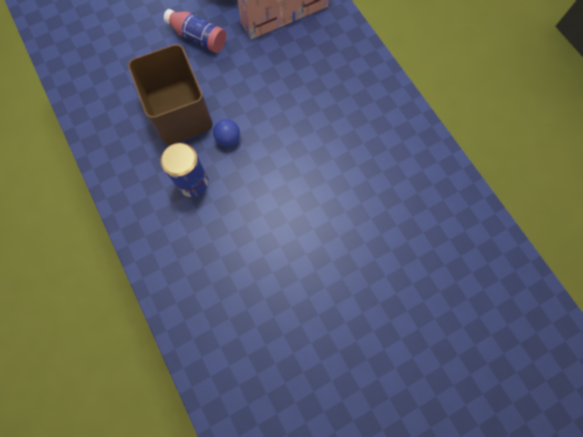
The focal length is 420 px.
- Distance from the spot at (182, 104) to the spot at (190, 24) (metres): 0.181
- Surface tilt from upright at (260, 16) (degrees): 0
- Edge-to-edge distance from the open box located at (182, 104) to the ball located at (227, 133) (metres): 0.019
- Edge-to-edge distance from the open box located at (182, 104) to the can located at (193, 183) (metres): 0.070
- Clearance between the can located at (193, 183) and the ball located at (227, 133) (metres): 0.063
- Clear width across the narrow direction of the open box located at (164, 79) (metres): 0.110
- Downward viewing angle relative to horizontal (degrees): 73
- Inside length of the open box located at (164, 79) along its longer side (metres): 0.139
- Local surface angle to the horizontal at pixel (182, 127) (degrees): 90
